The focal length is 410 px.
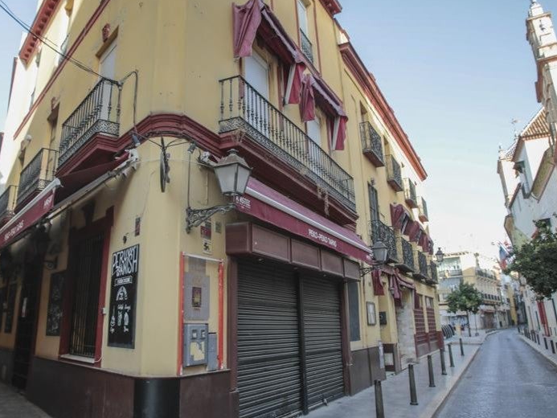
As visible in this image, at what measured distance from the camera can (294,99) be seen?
8.44m

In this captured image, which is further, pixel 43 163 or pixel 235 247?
pixel 43 163

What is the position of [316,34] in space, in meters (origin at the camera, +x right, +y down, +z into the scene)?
(1.05, -5.18, 12.14)

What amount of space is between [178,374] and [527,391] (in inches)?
361

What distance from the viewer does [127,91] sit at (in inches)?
261

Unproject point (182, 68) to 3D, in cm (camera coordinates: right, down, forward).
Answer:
(-153, -221, 623)

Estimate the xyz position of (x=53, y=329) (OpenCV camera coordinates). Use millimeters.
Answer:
(-4418, 2339, 7629)

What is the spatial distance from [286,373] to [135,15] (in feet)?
22.9

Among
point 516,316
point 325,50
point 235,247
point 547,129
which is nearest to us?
point 235,247

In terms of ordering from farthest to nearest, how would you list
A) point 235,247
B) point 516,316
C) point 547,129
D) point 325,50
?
point 516,316 → point 547,129 → point 325,50 → point 235,247

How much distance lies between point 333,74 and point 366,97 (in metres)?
3.60

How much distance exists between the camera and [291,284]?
8.09 m

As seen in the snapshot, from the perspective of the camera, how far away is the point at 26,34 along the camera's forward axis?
14699mm

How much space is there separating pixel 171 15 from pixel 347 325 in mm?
7741

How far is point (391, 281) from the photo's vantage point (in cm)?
1421

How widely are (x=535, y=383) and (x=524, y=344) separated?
19327 millimetres

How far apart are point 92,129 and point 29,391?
5.75m

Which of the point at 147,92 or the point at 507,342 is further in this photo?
the point at 507,342

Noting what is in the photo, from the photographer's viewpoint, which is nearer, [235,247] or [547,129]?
[235,247]

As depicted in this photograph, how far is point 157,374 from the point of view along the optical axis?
492cm

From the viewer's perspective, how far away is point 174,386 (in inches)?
194

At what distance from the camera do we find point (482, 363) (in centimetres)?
1684

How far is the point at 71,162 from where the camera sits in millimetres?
6863
